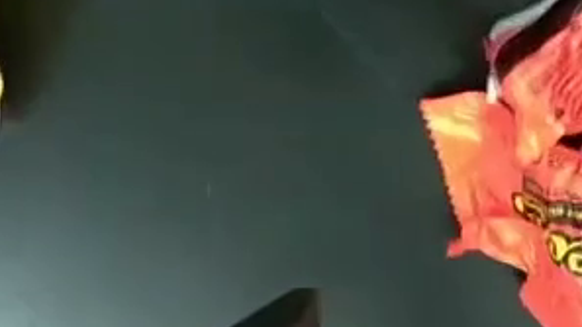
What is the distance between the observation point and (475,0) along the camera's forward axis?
0.495ft

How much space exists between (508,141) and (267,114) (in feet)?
0.205

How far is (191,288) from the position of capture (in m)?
0.195

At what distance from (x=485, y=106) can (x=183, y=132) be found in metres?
0.078

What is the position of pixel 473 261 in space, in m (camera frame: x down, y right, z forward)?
(0.029, 0.054, 0.182)

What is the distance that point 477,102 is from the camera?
15.1 cm

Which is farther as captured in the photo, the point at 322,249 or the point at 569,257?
the point at 322,249

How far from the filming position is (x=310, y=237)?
0.604 ft

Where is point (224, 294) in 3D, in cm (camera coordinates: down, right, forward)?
(4.0, -1.9, 19.5)

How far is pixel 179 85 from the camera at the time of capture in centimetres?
16.9

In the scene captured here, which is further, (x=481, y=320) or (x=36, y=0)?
(x=481, y=320)

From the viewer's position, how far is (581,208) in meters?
0.127

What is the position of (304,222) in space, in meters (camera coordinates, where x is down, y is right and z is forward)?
(0.017, 0.004, 0.182)

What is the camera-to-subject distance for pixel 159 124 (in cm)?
17.4

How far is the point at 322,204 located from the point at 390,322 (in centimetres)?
4.6

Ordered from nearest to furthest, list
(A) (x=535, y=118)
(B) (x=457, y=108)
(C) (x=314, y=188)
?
(A) (x=535, y=118), (B) (x=457, y=108), (C) (x=314, y=188)

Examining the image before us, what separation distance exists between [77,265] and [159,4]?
8.2 centimetres

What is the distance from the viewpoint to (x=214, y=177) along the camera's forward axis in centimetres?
17.9

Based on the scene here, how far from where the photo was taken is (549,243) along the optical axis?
0.138m

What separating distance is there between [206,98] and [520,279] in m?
0.104

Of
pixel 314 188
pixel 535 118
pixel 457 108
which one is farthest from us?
pixel 314 188

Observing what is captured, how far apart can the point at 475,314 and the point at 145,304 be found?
0.330ft
